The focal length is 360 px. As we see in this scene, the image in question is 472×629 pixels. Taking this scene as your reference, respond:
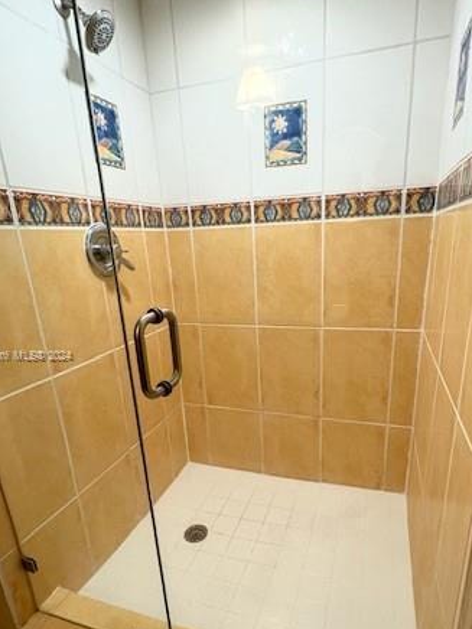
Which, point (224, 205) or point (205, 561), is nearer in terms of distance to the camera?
point (205, 561)

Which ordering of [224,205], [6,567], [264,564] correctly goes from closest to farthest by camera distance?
[6,567] < [264,564] < [224,205]

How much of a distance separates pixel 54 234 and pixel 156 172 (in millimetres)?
568

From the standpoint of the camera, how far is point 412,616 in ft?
3.05

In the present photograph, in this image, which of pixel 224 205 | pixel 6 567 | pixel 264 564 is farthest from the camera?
pixel 224 205

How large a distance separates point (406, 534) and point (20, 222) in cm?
157

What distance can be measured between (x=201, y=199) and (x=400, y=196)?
0.71 metres

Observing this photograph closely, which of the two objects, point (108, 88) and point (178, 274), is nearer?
point (108, 88)

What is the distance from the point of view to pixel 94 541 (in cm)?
117

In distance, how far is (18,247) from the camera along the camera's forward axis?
0.98 meters

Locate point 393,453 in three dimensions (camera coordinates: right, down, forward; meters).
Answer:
(0.63, 0.56, 1.38)

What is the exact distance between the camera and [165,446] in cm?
154

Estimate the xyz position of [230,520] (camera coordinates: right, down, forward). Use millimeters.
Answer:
(-21, 821, 1358)

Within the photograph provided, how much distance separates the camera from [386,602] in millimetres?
980

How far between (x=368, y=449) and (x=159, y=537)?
890 mm

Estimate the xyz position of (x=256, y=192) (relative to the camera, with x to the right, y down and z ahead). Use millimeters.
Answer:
(79, -429, 1383)

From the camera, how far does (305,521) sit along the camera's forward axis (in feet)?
4.32

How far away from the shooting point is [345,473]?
1.47 meters

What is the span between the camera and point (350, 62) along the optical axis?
3.97ft

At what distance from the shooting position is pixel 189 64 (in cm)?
139

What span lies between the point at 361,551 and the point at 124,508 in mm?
870

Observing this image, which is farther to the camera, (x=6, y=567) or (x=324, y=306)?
(x=324, y=306)

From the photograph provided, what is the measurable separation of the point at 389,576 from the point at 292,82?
1.63m
